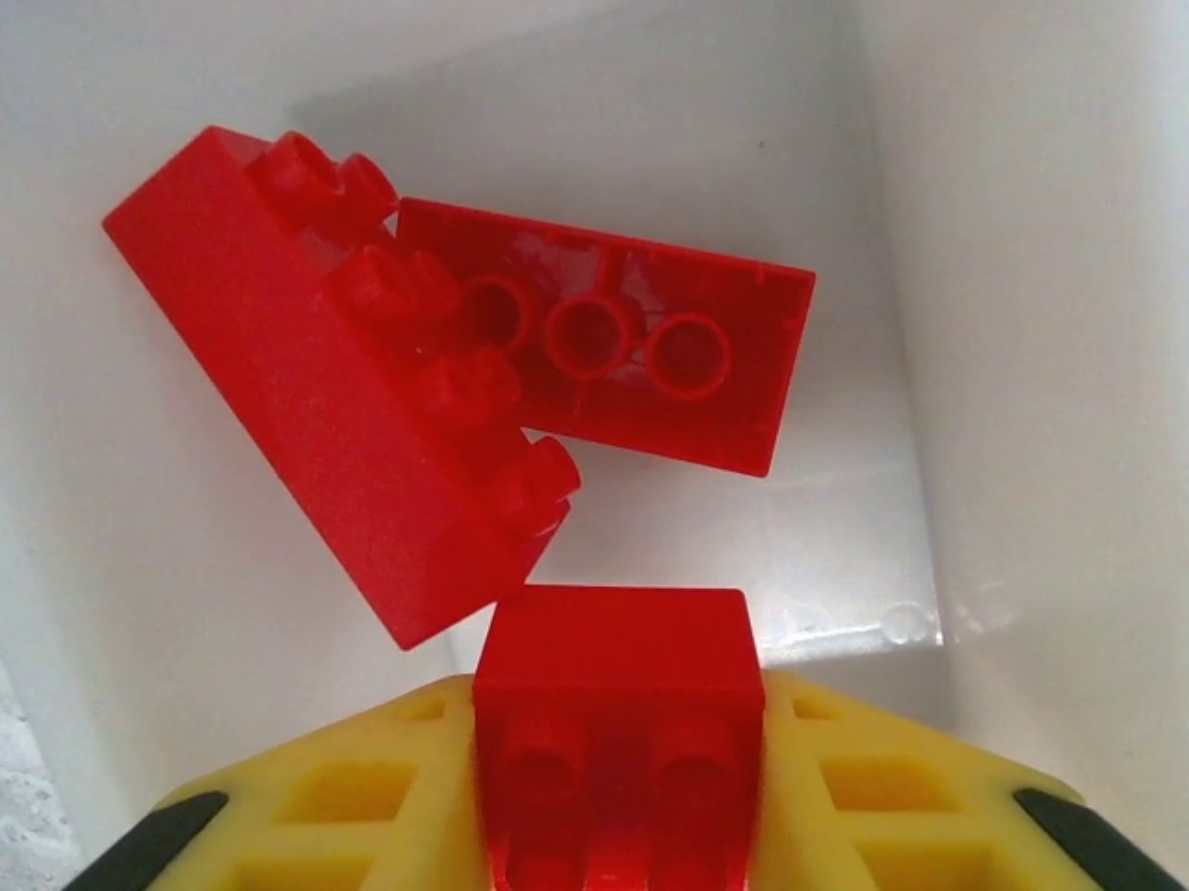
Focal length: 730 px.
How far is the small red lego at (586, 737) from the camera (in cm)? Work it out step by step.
Real size ~ 3.0 cm
Opposite edges: (476, 737), (762, 737)
Apparent size = 762 - 476 = 286 px
Depth = focal length * real size / apparent size = 730 * 3.0 / 286 = 7.7 cm
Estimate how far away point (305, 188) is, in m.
0.085
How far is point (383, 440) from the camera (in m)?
0.088
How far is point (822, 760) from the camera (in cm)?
6.9
